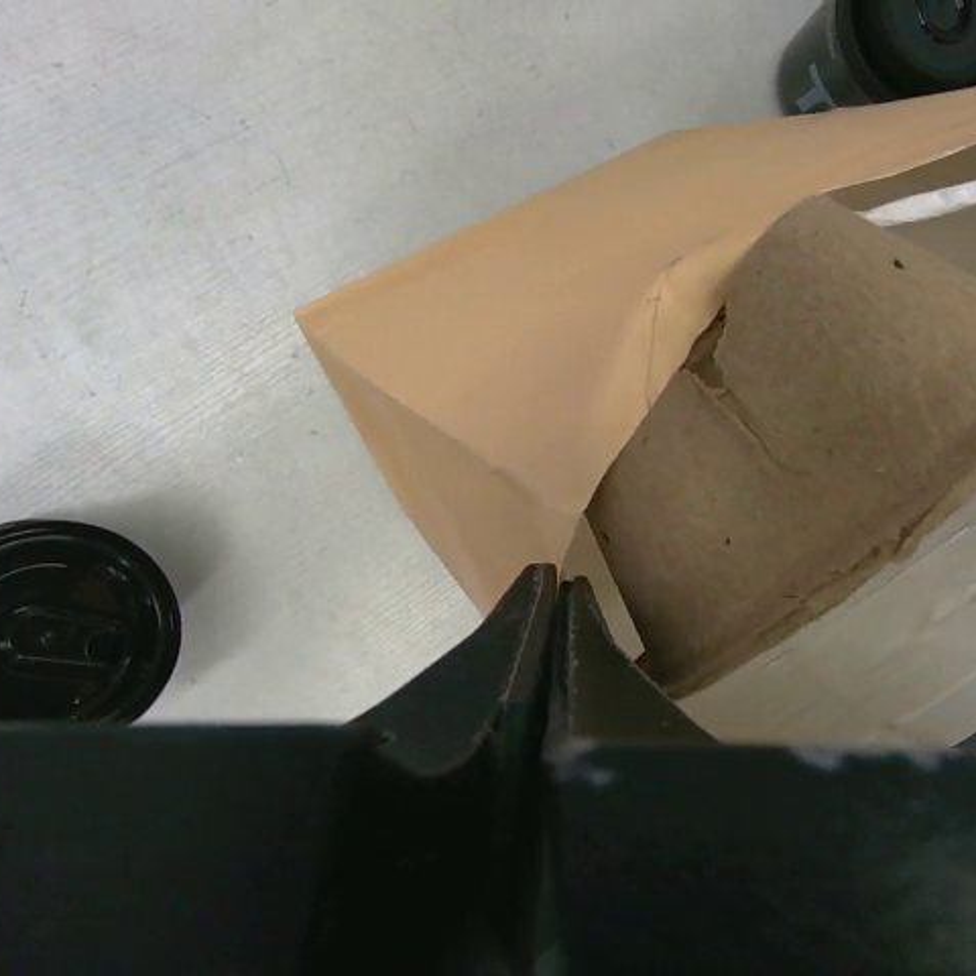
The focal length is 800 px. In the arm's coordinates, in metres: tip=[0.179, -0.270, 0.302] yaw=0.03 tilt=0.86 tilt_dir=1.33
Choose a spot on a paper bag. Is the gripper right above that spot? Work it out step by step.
Paper bag: at (499, 360)
Going straight down, the gripper lands at: (423, 492)
Gap right in the picture ≈ -0.006 m, after correcting for the viewing angle (in raw pixels, the point is right of the landing spot)
Gap up in the picture ≈ 0.044 m
Picture right, in the arm's axes = (cos(yaw), sin(yaw)) = (cos(0.03), sin(0.03)) = (1.000, 0.030)
Picture up, in the arm's axes = (-sin(yaw), cos(yaw)) = (-0.030, 1.000)
Move = gap right × picture right + gap up × picture up = -0.006 × (1.000, 0.030) + 0.044 × (-0.030, 1.000) = (-0.007, 0.044) m
Target = tip + move = (0.179, -0.270) + (-0.007, 0.044) = (0.172, -0.226) m
Length of the move = √((-0.007)² + 0.044²) = 0.045 m
Lined up (within 0.02 m)? 0.045 ≥ 0.02, so no
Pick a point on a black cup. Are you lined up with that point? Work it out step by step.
Black cup: at (865, 51)
Going straight down, the gripper lands at: (423, 492)
Gap right in the picture ≈ 0.192 m
Gap up in the picture ≈ 0.207 m
Picture right, in the arm's axes = (cos(yaw), sin(yaw)) = (cos(0.03), sin(0.03)) = (1.000, 0.030)
Picture up, in the arm's axes = (-sin(yaw), cos(yaw)) = (-0.030, 1.000)
Move = gap right × picture right + gap up × picture up = 0.192 × (1.000, 0.030) + 0.207 × (-0.030, 1.000) = (0.186, 0.213) m
Target = tip + move = (0.179, -0.270) + (0.186, 0.213) = (0.365, -0.057) m
Length of the move = √(0.186² + 0.213²) = 0.283 m
Lined up (within 0.02 m)? 0.283 ≥ 0.02, so no
